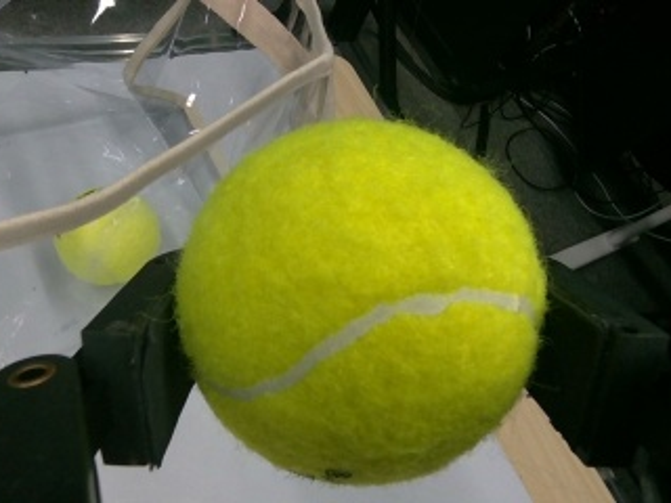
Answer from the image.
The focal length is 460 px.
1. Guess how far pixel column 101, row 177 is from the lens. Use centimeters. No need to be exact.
About 36 cm.
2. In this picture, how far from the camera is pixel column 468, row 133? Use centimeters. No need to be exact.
About 156 cm.
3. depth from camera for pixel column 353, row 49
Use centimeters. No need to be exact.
About 151 cm.
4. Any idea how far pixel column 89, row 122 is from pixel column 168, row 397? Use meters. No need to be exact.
About 0.37 m.
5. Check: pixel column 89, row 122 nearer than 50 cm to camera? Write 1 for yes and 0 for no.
1
